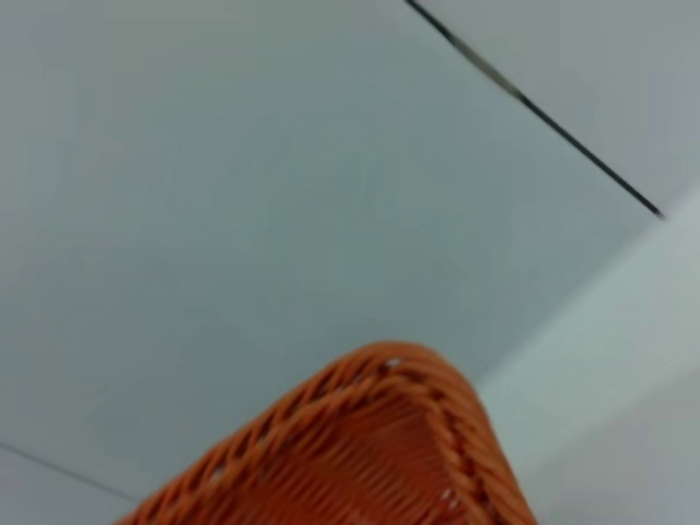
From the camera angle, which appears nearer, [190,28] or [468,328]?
[190,28]

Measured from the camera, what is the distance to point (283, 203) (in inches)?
14.94

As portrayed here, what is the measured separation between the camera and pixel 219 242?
0.39 metres

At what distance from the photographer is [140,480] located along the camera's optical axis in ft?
1.64

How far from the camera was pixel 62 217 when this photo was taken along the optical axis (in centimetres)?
37.2

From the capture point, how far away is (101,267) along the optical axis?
39.3 cm

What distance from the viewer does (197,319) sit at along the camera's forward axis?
42.1 cm

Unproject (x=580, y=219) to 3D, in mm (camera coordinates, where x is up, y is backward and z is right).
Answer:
(27, -400, 134)

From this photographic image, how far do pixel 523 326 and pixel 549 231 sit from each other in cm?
7.3

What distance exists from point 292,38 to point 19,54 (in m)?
0.13

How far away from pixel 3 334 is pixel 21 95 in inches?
6.27

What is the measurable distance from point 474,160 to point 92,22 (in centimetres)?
20.7

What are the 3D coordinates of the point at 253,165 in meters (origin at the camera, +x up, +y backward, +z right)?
(0.054, -0.364, -0.057)

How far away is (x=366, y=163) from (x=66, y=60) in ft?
0.52

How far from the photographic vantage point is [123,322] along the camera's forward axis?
1.367ft

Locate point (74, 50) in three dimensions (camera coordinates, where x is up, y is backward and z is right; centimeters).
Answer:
(10.3, -32.3, -13.6)

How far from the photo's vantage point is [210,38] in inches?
12.81

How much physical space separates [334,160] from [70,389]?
0.784ft

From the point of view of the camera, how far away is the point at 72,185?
36.2 centimetres
